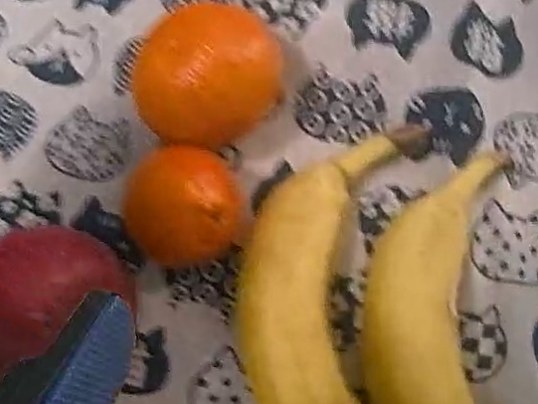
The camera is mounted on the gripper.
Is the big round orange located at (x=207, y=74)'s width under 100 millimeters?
yes
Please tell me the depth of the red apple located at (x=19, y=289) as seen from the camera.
186 millimeters
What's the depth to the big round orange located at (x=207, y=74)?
235 millimeters
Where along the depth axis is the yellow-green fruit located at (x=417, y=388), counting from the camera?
203 millimeters
